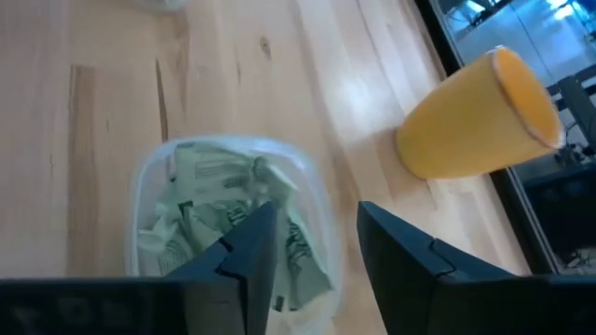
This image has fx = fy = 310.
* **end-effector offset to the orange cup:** 118 millimeters to the right, 8 millimeters up, 110 millimeters forward
